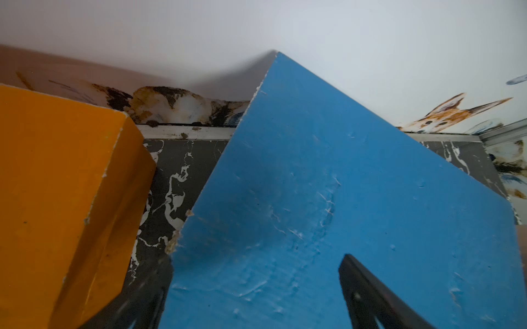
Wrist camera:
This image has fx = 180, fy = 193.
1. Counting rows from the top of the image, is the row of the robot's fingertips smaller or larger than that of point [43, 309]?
smaller
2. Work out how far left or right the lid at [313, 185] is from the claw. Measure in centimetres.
right: 4.5
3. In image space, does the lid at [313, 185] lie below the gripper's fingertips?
no
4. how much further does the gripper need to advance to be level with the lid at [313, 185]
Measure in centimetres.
6.3
